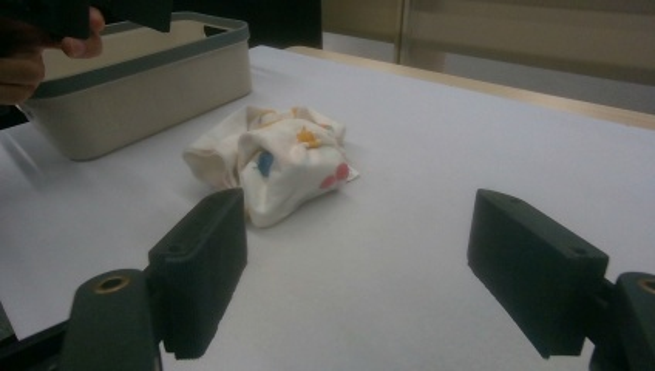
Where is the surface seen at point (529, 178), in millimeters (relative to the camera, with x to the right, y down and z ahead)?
(180, -6, 297)

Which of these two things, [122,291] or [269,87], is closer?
[122,291]

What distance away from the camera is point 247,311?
20.5 cm

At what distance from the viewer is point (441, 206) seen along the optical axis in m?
0.273

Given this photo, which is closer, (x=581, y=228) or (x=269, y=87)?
(x=581, y=228)

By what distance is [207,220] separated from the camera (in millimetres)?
80

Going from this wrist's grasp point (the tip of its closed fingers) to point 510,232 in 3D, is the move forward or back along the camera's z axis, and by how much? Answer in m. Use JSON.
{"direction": "back", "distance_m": 0.031}

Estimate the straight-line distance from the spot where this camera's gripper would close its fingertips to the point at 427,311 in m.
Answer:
0.122

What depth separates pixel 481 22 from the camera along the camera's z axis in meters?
1.603

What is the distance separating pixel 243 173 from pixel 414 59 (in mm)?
1875

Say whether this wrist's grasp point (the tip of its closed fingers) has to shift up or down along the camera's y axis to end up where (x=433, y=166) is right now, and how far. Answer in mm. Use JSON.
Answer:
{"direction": "up", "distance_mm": 25}

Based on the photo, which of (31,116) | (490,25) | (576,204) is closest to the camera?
(576,204)

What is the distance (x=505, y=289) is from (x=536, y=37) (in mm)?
1810

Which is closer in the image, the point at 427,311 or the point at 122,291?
the point at 122,291

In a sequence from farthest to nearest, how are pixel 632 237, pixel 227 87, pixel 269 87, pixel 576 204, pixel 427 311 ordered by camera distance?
1. pixel 269 87
2. pixel 227 87
3. pixel 576 204
4. pixel 632 237
5. pixel 427 311

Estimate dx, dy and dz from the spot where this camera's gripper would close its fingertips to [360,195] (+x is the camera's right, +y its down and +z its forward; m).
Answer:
(0.020, 0.002, 0.177)

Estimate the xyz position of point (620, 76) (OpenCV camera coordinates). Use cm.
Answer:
(120.1, -44.5, 136.6)

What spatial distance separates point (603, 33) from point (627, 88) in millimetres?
258

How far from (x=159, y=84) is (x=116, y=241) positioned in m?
0.192

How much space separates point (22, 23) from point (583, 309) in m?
0.312

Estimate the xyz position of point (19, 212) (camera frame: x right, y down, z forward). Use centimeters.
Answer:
(-27.1, 2.4, 29.4)

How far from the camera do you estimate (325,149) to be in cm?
26.6

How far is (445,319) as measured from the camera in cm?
19.5

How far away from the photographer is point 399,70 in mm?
595

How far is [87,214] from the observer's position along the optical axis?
0.287 meters

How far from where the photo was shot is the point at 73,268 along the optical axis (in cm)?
24.0

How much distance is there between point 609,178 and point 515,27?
1.558 meters
